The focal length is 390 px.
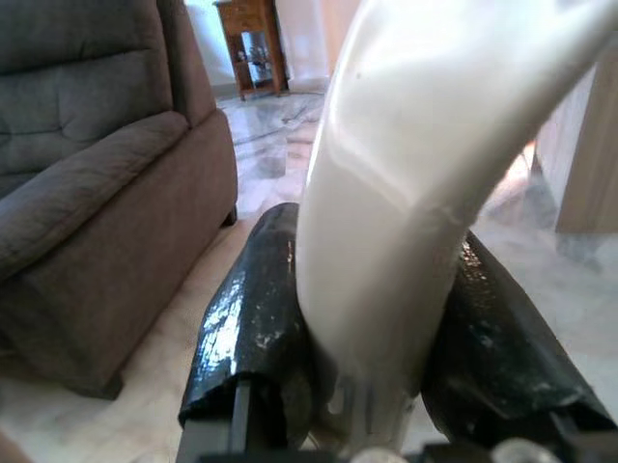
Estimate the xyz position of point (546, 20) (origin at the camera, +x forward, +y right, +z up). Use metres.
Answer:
(0.068, 0.041, 0.036)

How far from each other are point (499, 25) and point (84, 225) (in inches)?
36.74

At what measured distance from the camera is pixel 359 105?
0.089 meters

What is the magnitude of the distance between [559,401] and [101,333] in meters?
0.987

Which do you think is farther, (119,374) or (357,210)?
(119,374)

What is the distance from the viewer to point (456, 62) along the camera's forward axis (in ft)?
0.252

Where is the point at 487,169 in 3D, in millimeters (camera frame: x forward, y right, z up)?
(79, 36, 12)

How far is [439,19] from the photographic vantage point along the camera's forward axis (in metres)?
0.077

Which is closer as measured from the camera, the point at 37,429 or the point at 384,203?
the point at 384,203

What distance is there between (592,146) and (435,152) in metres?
1.243

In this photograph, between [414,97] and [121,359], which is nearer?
[414,97]

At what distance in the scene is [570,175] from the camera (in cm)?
112.5

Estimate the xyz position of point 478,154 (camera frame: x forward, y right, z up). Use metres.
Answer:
(0.077, 0.033, 0.014)

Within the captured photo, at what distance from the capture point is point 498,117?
0.243 ft

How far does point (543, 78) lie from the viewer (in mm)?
72

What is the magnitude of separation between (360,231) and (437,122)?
2.9 cm

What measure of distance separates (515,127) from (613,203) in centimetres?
136.2

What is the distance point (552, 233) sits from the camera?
1249 millimetres

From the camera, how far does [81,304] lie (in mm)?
850

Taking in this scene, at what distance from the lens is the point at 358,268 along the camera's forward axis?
9.4cm

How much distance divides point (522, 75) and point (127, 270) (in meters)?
0.996
